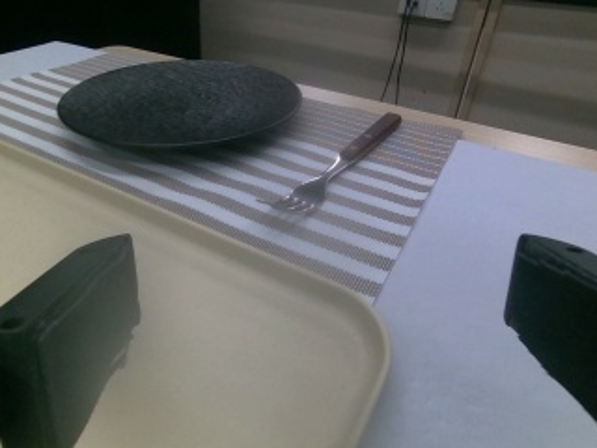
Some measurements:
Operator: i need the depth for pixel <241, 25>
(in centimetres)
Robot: It's about 147.9 centimetres away.
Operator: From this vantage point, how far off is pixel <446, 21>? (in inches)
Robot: 50.6 inches.
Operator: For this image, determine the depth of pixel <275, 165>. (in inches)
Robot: Roughly 11.9 inches.
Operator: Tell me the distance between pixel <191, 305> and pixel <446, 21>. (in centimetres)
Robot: 138.8 centimetres
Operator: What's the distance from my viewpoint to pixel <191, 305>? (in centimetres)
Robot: It's roughly 18.9 centimetres from the lens.
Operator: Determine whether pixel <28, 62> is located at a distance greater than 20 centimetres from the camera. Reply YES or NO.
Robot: YES
